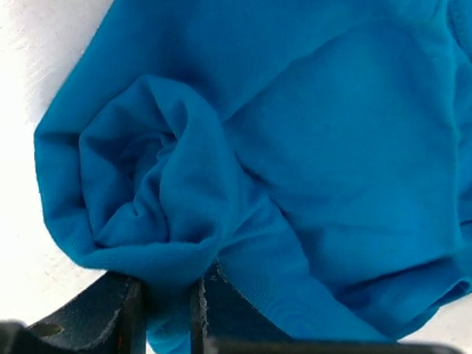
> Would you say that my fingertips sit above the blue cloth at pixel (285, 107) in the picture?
No
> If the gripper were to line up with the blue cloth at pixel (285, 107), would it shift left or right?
Right
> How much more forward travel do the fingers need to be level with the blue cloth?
34 millimeters
